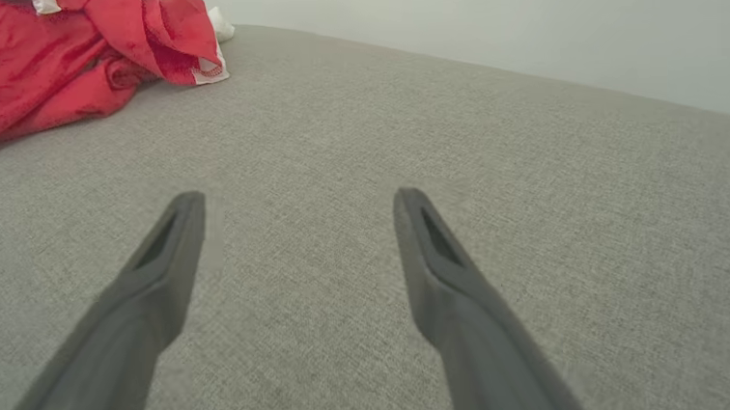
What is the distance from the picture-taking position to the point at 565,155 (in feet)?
0.866

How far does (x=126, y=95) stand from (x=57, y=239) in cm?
16.8

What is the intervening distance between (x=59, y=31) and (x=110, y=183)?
0.159 metres

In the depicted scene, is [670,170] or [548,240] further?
[670,170]

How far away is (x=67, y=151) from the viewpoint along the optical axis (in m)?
0.315

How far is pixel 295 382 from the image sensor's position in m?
0.169

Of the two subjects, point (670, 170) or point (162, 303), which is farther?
point (670, 170)

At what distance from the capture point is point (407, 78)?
0.368 m

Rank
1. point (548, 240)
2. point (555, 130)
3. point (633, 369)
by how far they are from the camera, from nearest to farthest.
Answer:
point (633, 369)
point (548, 240)
point (555, 130)

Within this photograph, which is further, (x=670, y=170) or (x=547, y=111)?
(x=547, y=111)

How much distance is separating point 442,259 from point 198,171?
21.8 centimetres

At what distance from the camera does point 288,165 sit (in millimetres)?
271

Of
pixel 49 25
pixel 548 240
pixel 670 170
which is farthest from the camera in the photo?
pixel 49 25

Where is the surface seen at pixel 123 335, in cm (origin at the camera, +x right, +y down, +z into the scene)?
(-3.9, 2.1, 7.3)

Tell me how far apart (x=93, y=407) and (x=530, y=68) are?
0.555 m

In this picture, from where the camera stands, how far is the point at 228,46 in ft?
1.549

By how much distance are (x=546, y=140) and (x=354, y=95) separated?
0.135 metres

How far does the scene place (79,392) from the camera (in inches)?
2.45

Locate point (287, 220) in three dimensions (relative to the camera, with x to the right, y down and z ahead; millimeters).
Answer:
(-39, 7, 234)

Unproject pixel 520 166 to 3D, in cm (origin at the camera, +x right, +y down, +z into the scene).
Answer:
(8.1, -2.1, 25.6)

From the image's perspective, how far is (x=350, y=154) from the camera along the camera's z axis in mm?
275

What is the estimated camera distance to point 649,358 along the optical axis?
16.6cm

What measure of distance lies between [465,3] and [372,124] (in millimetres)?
322
